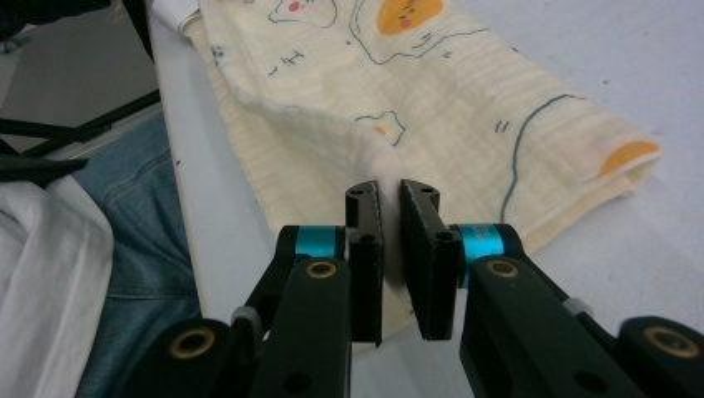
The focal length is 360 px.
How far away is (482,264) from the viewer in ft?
0.229

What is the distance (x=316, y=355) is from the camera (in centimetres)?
4.9

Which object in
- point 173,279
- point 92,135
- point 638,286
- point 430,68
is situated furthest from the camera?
point 92,135

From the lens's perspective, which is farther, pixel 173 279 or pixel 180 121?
pixel 173 279

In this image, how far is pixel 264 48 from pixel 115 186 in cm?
20.2

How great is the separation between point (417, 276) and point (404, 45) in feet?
0.504

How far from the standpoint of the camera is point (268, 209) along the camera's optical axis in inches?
6.60

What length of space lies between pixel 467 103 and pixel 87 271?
269mm

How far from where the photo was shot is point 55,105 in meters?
1.543

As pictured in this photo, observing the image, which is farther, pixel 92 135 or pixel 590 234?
pixel 92 135

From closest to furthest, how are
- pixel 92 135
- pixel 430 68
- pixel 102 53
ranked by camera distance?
pixel 430 68 < pixel 92 135 < pixel 102 53

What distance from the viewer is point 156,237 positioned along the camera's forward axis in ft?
1.006

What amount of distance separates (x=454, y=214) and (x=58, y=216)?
29.2 cm

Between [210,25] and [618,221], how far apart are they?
0.838 ft

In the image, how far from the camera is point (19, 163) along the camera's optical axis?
12.95 inches

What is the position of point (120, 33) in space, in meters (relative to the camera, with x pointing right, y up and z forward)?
(-1.126, 0.803, 1.744)

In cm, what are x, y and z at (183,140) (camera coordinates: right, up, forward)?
(-10.0, 3.5, 21.4)

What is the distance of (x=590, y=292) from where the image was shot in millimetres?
116

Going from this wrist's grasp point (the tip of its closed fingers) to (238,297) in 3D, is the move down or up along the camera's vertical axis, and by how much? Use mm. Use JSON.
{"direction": "down", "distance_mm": 35}

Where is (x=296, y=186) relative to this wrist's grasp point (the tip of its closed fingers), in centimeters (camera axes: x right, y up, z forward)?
(-3.5, 1.2, 5.8)

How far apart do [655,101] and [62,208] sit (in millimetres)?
385

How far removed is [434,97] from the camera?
177 mm

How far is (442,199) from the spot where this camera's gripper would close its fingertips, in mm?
45

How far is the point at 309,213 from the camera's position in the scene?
161 mm

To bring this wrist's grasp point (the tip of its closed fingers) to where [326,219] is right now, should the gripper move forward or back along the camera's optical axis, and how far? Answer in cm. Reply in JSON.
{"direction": "forward", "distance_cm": 4.2}

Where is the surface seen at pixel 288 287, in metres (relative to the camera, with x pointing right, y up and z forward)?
(-0.011, -0.016, 0.064)

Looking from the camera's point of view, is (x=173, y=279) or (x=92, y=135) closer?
(x=173, y=279)
